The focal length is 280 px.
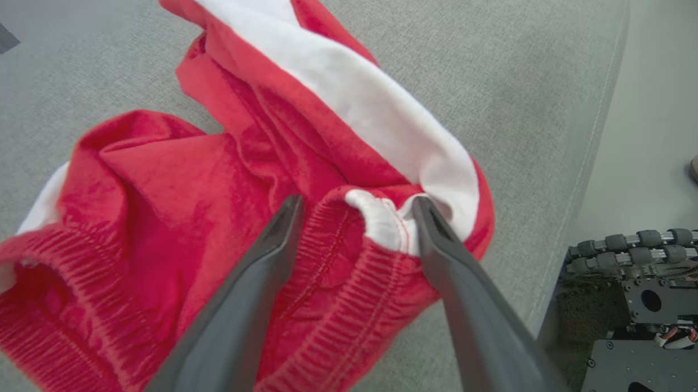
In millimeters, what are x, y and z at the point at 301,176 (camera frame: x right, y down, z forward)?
(-20, -9, 118)

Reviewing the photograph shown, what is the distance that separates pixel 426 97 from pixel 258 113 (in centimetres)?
11.5

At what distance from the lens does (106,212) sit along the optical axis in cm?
11.0

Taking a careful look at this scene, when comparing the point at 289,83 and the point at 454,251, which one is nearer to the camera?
the point at 454,251

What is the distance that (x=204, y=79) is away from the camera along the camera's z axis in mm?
128

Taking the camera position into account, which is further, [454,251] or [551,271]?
[551,271]

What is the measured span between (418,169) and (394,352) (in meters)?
0.084

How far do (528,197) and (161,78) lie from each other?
253 millimetres

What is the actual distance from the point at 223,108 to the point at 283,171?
1.64 inches

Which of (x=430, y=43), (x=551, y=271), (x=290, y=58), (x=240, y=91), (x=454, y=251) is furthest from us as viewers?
(x=430, y=43)

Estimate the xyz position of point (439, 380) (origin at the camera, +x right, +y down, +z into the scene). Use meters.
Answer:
(0.041, 0.084, 0.125)

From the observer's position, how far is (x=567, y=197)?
0.169 metres

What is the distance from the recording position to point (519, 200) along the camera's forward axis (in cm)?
16.3

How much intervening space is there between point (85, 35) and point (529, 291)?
0.378m

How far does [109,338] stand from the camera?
96 mm

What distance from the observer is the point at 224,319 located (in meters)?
0.061

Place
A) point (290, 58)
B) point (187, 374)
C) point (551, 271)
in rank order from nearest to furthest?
point (187, 374) → point (290, 58) → point (551, 271)

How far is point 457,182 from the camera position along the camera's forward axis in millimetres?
104

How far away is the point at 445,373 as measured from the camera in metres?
0.126

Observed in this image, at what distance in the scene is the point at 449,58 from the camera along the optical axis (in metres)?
0.200

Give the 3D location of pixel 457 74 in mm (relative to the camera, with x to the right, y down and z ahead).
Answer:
(78, -88, 194)

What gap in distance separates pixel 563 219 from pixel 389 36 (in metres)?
0.174

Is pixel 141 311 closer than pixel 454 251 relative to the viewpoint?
No
